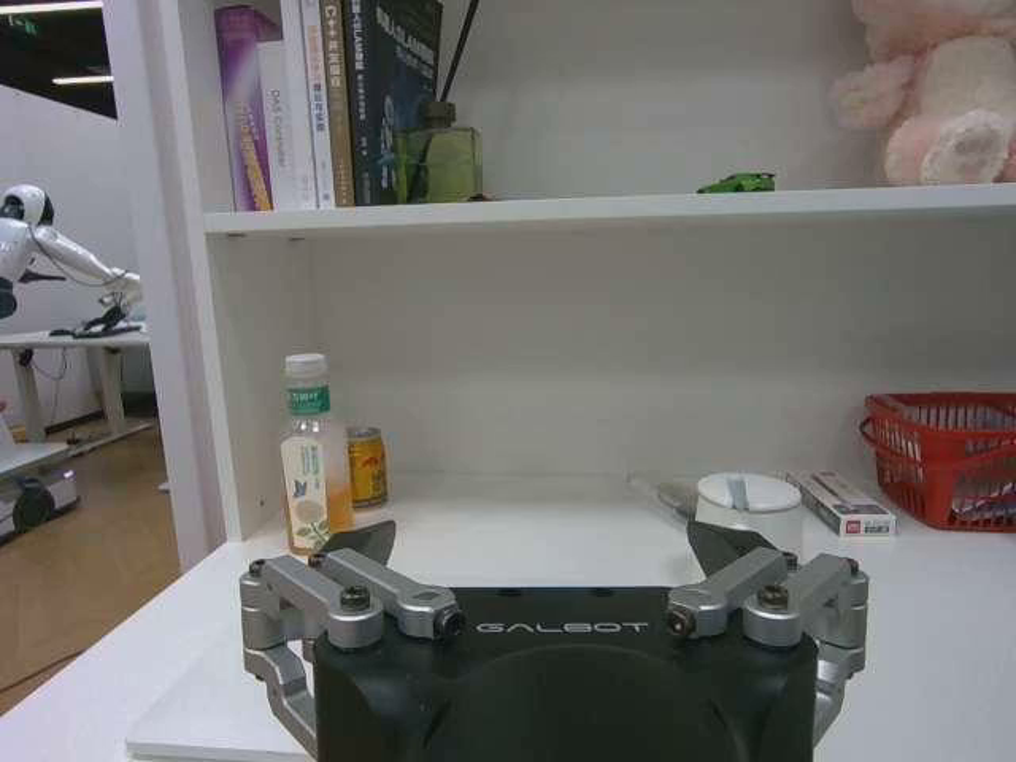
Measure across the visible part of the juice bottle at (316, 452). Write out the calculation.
Real size: about 6.3 cm
Edges: (281, 455), (346, 450)
Size in pixels = sqrt((346 - 281)^2 + (455 - 450)^2) = 65 px
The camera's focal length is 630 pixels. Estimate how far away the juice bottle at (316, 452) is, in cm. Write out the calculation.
Depth = focal length * real size / size in pixels = 630 * 6.3 / 65 = 61.1 cm
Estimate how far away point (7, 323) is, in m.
3.506
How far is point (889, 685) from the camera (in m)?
0.427
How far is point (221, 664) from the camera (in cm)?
45.1
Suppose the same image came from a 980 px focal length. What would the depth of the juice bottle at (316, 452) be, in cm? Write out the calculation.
Depth = focal length * real size / size in pixels = 980 * 6.3 / 65 = 95.0 cm
